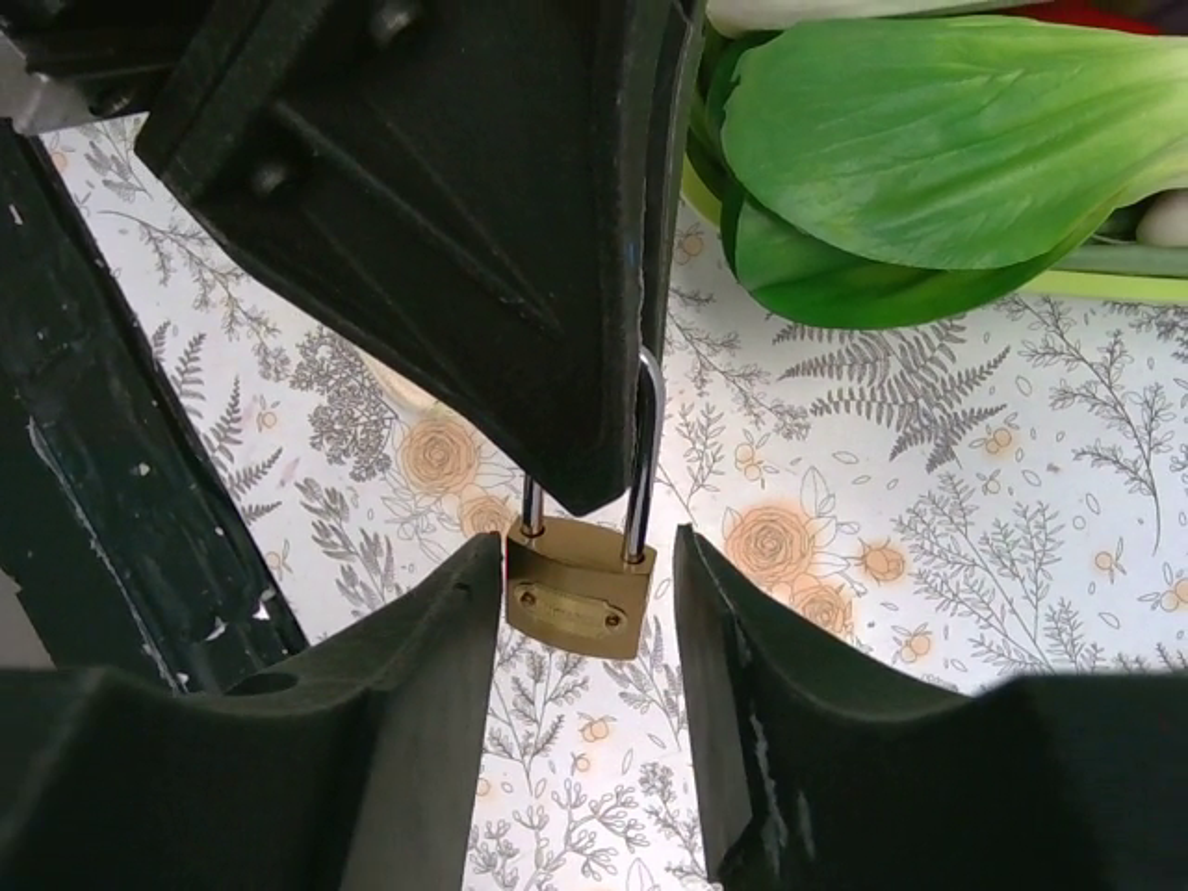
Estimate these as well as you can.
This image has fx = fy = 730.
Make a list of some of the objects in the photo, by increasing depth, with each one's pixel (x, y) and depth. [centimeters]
green leafy vegetable: [969, 143], 21.3 cm
green leafy vegetable: [789, 271], 24.6 cm
green basket: [1120, 288], 27.0 cm

